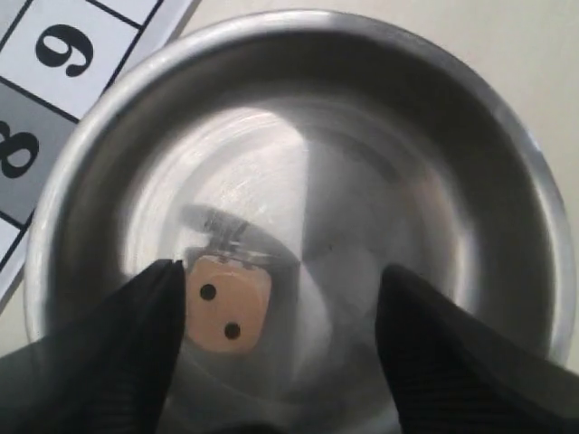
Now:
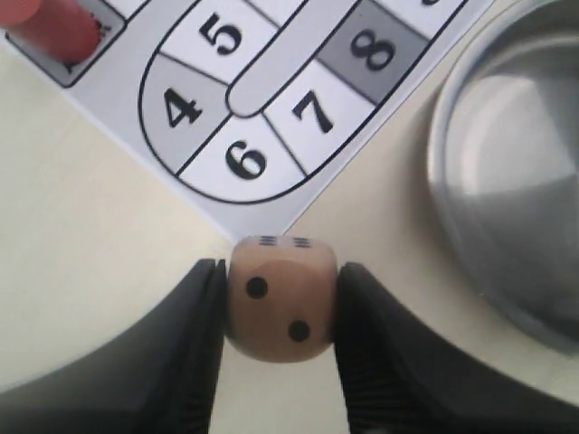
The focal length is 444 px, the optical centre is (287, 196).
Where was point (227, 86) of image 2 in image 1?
out of view
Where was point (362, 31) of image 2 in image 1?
out of view
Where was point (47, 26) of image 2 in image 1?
out of view
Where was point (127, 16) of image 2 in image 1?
out of view
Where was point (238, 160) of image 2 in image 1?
out of view
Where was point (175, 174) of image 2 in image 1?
out of view
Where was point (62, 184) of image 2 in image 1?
out of view
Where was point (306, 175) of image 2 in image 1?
out of view
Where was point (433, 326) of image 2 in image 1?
out of view
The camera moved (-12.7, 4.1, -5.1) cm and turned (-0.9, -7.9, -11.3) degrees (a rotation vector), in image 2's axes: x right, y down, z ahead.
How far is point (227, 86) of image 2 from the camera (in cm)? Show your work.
Same point in image 1: out of view, so can't triangulate
Estimated depth ≈ 24.5 cm
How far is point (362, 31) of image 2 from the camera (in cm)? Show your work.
Same point in image 1: out of view, so can't triangulate
Estimated depth ≈ 24.4 cm
